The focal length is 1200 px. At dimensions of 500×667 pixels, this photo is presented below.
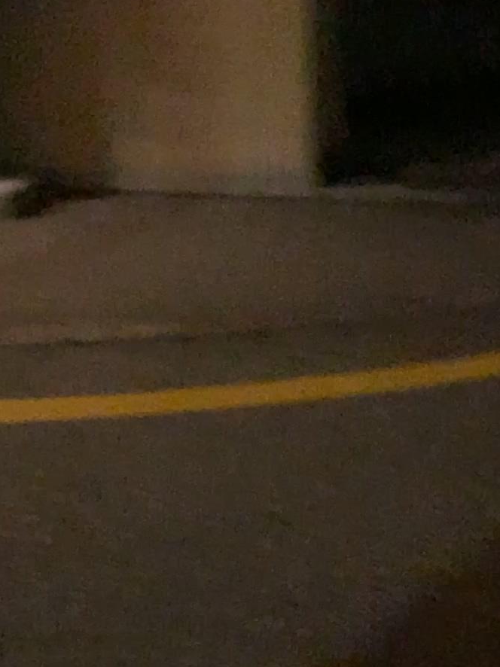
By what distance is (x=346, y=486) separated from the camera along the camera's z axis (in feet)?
10.2

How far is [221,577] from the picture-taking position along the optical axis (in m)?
2.71

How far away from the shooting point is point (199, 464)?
127 inches

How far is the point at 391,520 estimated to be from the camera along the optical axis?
2.96m

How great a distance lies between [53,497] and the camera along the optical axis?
305 centimetres

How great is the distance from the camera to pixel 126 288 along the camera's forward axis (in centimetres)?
450

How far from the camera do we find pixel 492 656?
245cm

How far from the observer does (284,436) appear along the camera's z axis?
340 cm

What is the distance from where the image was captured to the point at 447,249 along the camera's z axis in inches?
194
